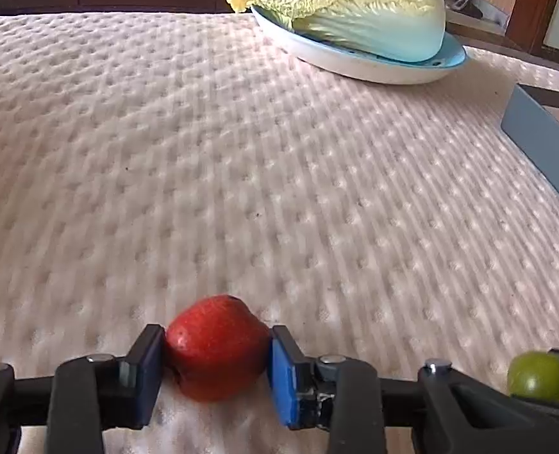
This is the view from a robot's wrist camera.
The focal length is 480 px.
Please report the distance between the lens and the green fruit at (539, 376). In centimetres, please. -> 15.2 centimetres
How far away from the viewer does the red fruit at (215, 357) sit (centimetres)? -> 13.3 centimetres
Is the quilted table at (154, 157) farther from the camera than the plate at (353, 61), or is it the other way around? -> The plate
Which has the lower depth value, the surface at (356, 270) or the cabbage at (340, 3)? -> The surface at (356, 270)
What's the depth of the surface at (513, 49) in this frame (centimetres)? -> 239.0 centimetres
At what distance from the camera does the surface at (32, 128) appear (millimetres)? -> 255 millimetres
